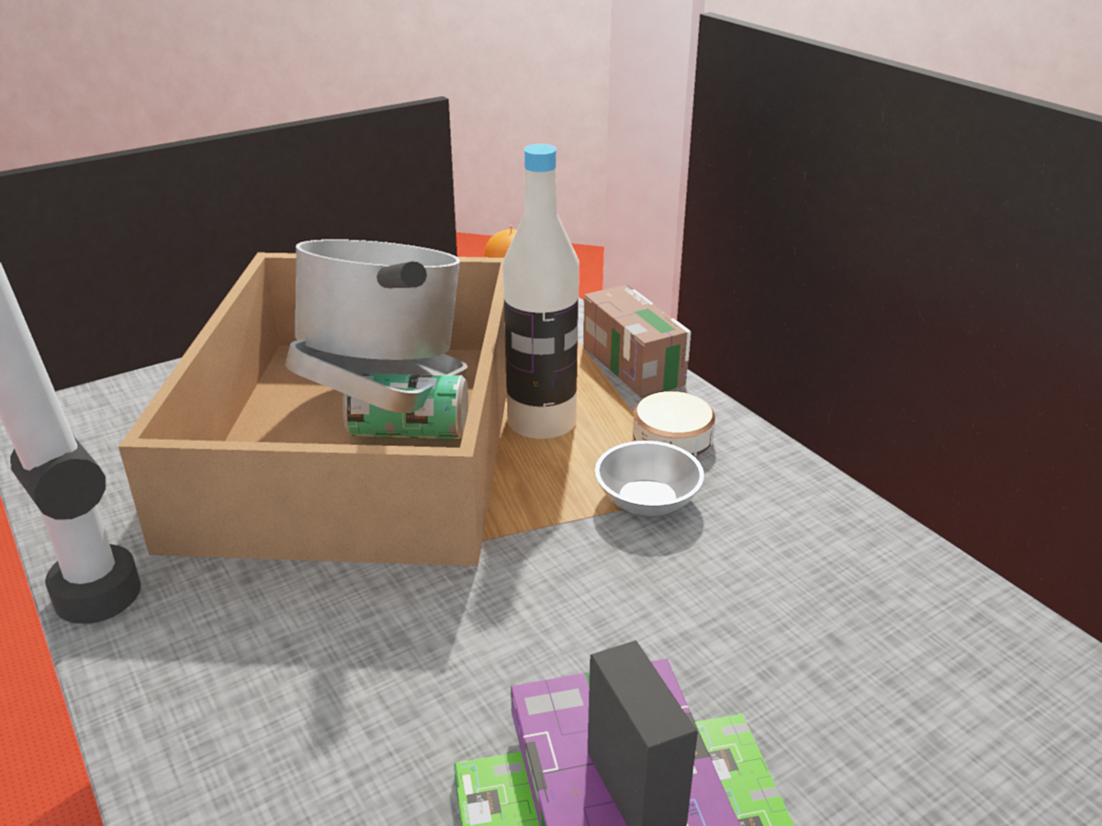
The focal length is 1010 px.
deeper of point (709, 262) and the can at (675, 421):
Point (709, 262).
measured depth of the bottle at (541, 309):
0.99 m.
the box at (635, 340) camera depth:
1.12 m.
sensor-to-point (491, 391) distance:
0.98 m.
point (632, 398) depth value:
1.14 m.
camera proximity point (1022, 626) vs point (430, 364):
Point (1022, 626).
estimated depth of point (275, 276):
1.19 m.
